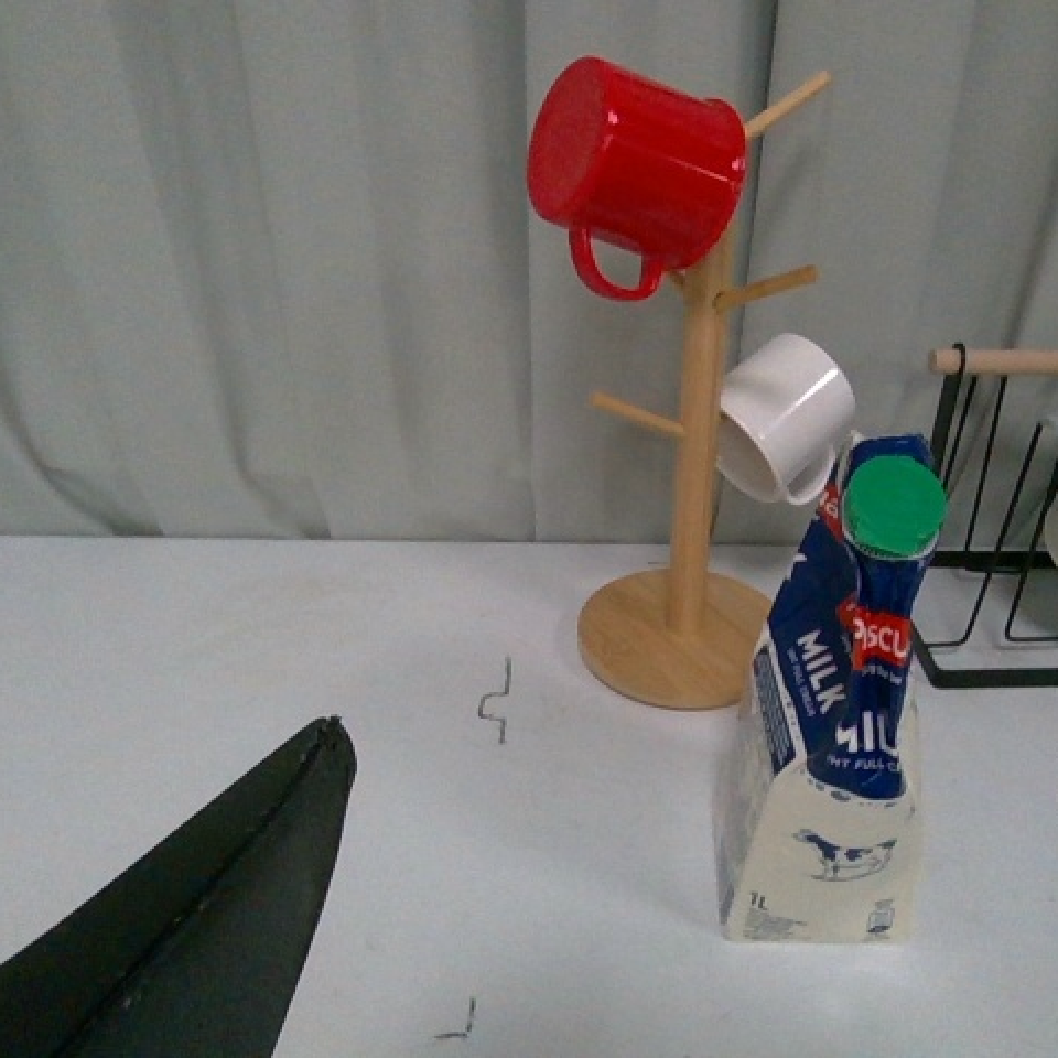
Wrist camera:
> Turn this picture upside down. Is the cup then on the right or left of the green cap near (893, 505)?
Right
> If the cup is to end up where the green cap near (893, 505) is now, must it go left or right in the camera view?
Right
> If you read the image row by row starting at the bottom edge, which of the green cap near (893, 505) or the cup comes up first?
The green cap
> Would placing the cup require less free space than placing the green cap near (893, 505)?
No
